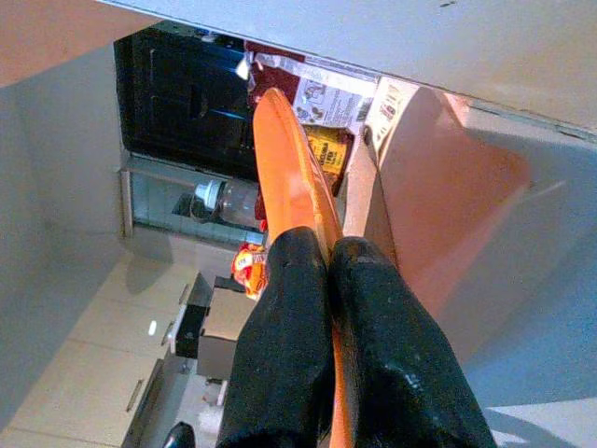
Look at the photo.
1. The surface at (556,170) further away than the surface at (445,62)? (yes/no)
yes
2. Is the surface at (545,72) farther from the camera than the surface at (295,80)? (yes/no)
no
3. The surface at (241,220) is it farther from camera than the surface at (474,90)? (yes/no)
yes
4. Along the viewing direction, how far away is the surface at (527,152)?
That's 5.4in.
